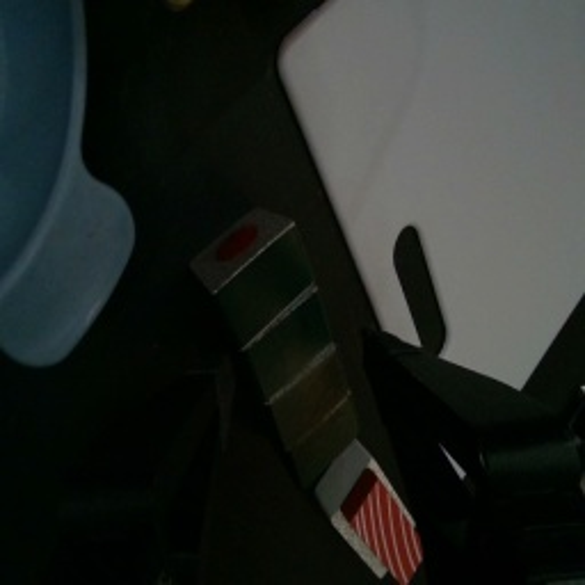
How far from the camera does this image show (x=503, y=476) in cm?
7.1

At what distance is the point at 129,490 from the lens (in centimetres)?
7.0

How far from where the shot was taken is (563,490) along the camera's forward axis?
72mm

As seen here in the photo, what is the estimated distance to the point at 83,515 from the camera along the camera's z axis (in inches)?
2.70

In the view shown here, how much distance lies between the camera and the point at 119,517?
69 millimetres
